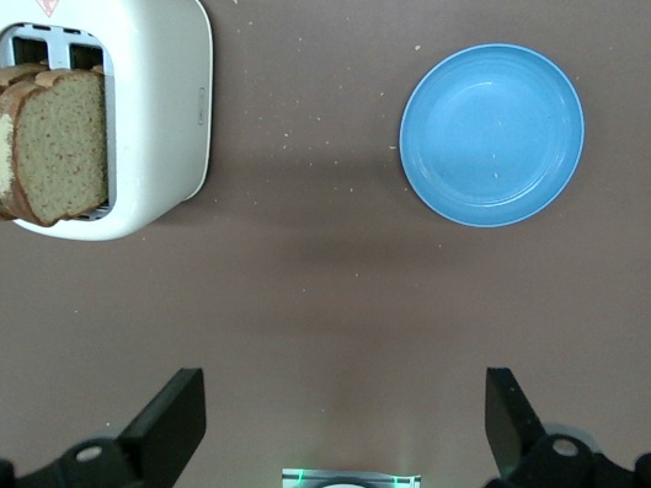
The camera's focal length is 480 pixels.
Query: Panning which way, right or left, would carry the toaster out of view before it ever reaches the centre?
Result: right
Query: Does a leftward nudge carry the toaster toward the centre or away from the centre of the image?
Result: away from the centre
